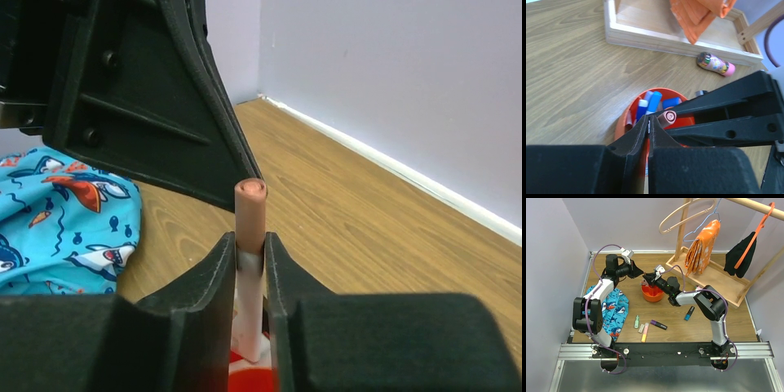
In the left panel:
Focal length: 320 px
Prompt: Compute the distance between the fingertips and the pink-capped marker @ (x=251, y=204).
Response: 2.6 centimeters

